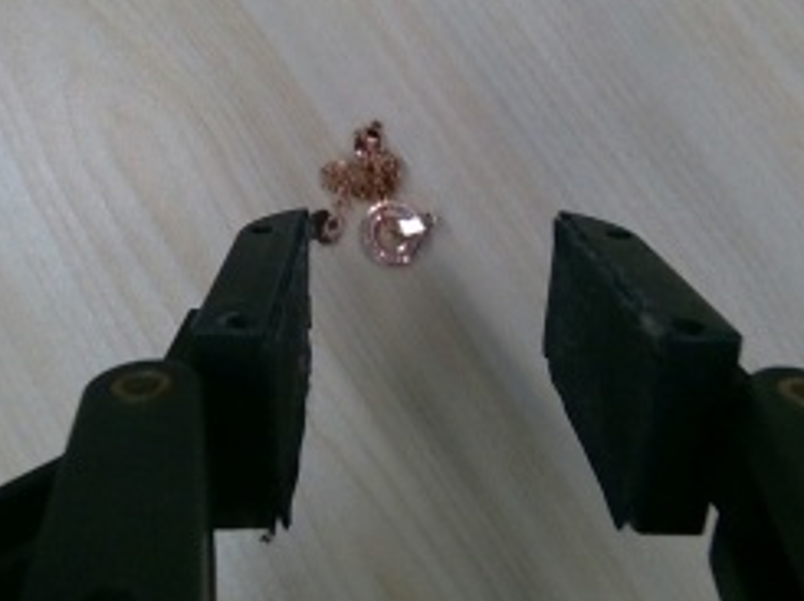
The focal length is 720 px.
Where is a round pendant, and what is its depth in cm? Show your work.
Location: (398, 228)
Edges: (379, 262), (408, 203)
Size in the image = √((408 − 379)² + (262 − 203)²) = 66 px
True size ≈ 1.3 cm
Depth = focal length × true size / size in the image = 720 × 1.3 / 66 = 14.2 cm
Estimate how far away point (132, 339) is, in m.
0.142
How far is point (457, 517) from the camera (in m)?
0.137
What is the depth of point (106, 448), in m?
0.061
